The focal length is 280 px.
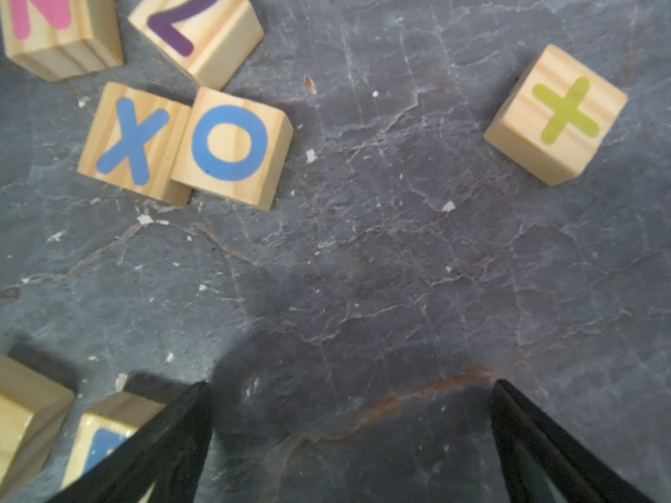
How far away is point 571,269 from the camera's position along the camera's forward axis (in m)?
0.095

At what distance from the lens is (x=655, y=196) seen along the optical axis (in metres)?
0.094

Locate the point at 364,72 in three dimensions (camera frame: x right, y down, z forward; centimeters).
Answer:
(1.1, -6.3, 10.4)

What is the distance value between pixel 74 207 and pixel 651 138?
214 mm

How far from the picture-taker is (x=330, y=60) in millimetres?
105

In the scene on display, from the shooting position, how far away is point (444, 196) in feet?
0.327

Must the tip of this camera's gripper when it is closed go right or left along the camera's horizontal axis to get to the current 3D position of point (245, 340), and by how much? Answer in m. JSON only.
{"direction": "left", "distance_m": 0.038}

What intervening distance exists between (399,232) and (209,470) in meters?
0.102

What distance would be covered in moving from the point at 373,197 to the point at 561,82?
0.225ft

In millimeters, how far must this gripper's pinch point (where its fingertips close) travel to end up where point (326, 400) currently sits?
10

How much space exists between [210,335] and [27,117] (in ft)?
0.344

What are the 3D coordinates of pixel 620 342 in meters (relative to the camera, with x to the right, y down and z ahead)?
(0.100, 0.030, 0.093)

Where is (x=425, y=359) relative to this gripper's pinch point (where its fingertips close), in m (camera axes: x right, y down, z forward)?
(0.026, -0.013, 0.002)

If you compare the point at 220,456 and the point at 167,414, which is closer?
the point at 167,414

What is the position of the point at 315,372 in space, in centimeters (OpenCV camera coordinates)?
(-0.7, 3.9, 10.1)

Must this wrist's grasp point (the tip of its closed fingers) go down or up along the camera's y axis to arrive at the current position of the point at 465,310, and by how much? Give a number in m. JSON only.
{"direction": "up", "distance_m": 0.029}

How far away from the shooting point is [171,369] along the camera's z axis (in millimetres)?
105

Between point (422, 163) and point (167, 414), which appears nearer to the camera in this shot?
point (167, 414)

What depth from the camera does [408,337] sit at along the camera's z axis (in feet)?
0.324

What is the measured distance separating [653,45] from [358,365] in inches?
6.10

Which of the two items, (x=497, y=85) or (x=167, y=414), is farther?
(x=497, y=85)

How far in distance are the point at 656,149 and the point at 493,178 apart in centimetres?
6.1

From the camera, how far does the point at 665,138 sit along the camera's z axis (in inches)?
3.71

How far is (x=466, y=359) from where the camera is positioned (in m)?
0.097

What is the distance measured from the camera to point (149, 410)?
0.321ft
